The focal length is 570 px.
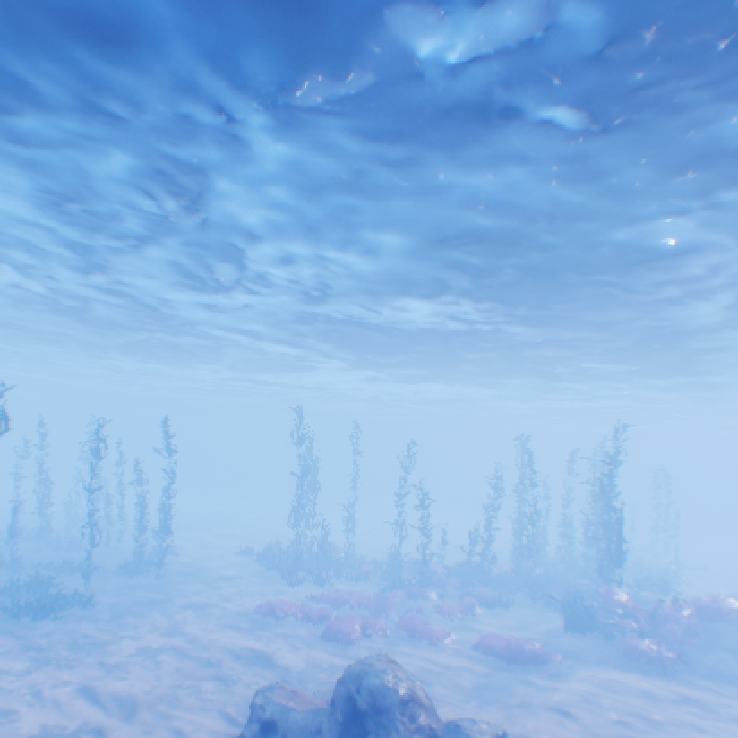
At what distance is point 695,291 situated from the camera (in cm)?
2159

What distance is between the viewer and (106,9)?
29.3 ft

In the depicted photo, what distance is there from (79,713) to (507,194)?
15.7m

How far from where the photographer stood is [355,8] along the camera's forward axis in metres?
9.01

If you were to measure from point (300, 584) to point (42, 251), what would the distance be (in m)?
17.9

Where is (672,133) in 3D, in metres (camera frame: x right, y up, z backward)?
(5.54, 4.27, -12.15)

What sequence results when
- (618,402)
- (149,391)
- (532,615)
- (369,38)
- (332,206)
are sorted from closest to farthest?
(369,38) → (332,206) → (532,615) → (618,402) → (149,391)

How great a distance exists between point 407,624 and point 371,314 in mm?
13278

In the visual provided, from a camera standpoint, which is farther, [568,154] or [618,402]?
[618,402]

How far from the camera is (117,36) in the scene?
9.47 meters

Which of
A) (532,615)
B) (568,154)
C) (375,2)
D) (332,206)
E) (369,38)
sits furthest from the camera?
(532,615)

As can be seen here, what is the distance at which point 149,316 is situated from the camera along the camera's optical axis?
28381mm

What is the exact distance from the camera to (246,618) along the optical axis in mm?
19930

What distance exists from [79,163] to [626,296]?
18.5 meters

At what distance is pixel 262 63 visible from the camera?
10.1 meters

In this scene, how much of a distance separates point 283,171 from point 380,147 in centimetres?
240

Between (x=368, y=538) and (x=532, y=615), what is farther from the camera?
(x=368, y=538)

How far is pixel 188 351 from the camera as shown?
3831 centimetres

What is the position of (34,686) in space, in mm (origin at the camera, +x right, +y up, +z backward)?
(-8333, -7915, -12523)

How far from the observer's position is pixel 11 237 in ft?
59.5

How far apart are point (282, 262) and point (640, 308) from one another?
14.0 metres

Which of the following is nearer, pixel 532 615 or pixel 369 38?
pixel 369 38

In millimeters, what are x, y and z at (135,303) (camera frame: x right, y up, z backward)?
(-10962, 2940, -26017)
